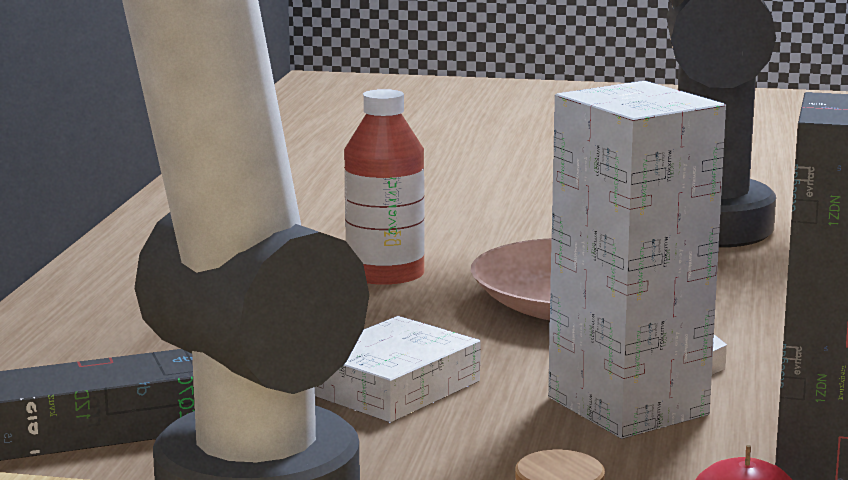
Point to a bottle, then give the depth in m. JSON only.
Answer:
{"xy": [385, 191], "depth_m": 1.252}

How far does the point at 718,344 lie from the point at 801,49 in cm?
86.1

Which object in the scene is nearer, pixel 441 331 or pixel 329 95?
pixel 441 331

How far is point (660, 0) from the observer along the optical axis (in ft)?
6.24

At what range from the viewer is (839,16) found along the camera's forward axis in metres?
1.87

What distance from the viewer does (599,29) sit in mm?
1925

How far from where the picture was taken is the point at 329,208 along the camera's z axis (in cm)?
146.4

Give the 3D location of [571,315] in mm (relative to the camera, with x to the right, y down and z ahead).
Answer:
(89, 46, 1030)

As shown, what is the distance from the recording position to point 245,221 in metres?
0.85

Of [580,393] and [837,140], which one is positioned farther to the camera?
[580,393]

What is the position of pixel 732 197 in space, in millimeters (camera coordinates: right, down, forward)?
(247, -34, 1367)

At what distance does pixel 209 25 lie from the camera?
2.654ft

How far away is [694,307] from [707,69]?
0.36 metres

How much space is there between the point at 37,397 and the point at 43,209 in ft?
1.19

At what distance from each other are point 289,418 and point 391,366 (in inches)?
6.05

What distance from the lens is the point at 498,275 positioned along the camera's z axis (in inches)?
49.18

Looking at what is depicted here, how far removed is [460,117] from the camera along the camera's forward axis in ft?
5.84

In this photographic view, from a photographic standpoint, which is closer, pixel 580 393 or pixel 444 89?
pixel 580 393
